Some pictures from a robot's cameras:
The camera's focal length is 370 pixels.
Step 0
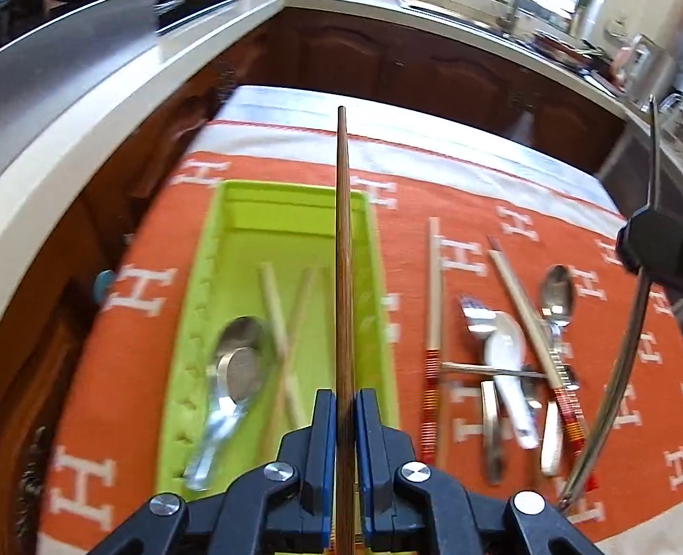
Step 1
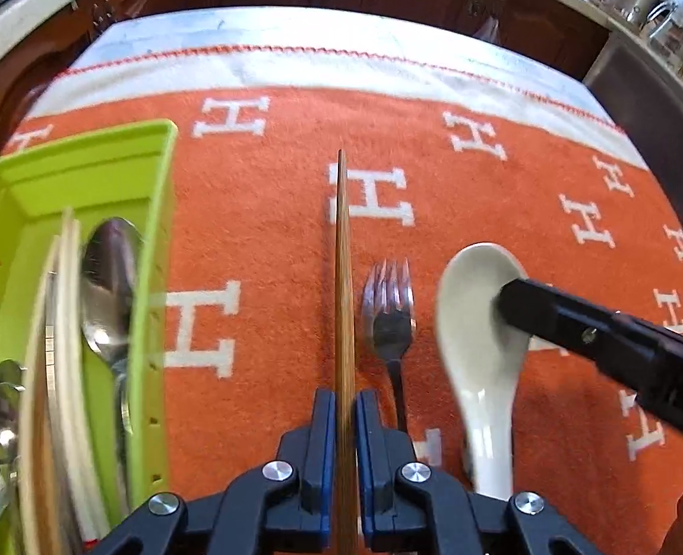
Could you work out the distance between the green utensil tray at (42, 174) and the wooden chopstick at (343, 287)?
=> 17.1 cm.
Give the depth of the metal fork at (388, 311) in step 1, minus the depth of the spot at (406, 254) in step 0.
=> -17.1 cm.
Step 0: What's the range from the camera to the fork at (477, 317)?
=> 26.9 cm.
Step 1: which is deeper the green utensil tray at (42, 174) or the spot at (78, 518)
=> The green utensil tray at (42, 174).
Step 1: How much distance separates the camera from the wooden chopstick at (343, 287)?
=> 14.0 cm.
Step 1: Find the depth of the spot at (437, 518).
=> 6.0 cm.
